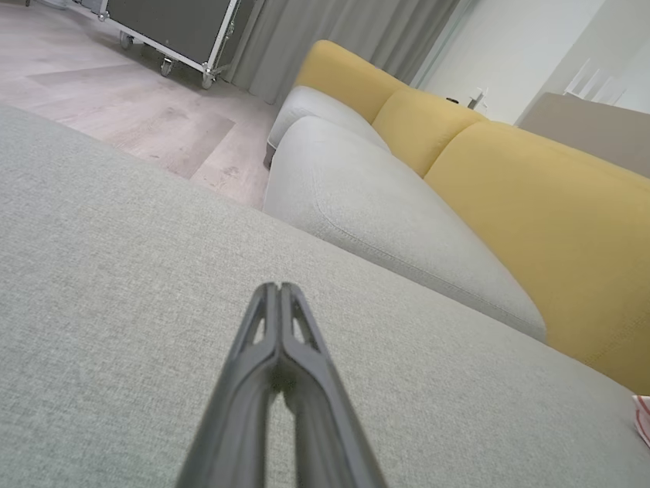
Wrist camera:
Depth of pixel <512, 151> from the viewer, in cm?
The camera sees pixel <512, 151> at a depth of 128.7 centimetres.
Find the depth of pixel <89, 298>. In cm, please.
Relative to the camera, pixel <89, 298> sits at a depth of 18.5 centimetres.
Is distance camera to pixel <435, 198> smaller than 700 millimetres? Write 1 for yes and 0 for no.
0
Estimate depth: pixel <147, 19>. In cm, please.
The distance between the lens and pixel <147, 19> is 218.2 centimetres.
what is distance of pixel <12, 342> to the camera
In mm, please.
The estimated depth of pixel <12, 342> from the camera is 146 millimetres.
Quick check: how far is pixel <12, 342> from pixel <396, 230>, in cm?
As the crow flies, pixel <12, 342> to pixel <396, 230> is 62.4 centimetres.
